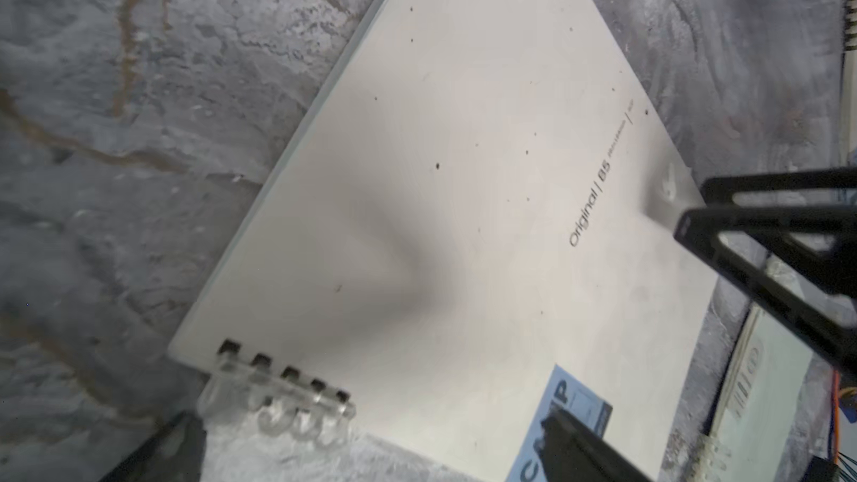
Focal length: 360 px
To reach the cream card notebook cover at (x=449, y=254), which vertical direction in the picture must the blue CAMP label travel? up
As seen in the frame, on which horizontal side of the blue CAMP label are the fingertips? left
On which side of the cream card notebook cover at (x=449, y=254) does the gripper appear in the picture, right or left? left
